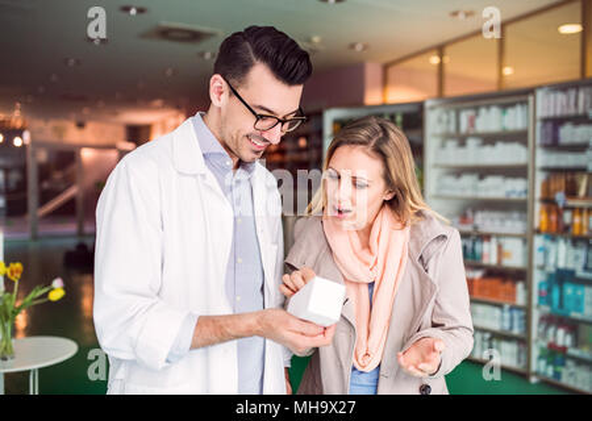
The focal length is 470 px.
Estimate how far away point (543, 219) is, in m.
3.586
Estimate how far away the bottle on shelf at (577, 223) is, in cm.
338.7
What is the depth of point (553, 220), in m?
3.533
